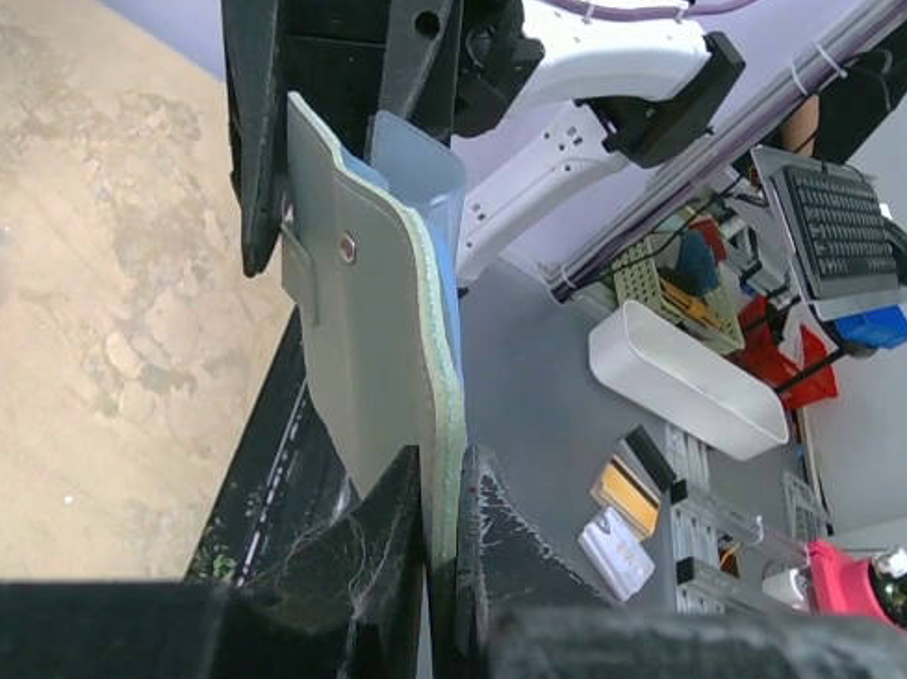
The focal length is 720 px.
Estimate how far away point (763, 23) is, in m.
0.794
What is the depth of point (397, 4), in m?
0.215
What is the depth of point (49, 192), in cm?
63.1
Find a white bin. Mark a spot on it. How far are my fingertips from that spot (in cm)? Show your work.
Where the fingertips would meet: pixel (449, 461), depth ~ 14.8 cm
White bin: pixel (638, 353), depth ~ 100.4 cm
Ahead = object depth - fingertip depth = 100.4 - 14.8 = 85.6 cm
Right of the fingertips ~ 21.6 cm
Down from the fingertips ~ -0.7 cm
Distance = sqrt(ahead**2 + right**2 + down**2) = sqrt(85.6**2 + 21.6**2 + (-0.7)**2) = 88.3 cm
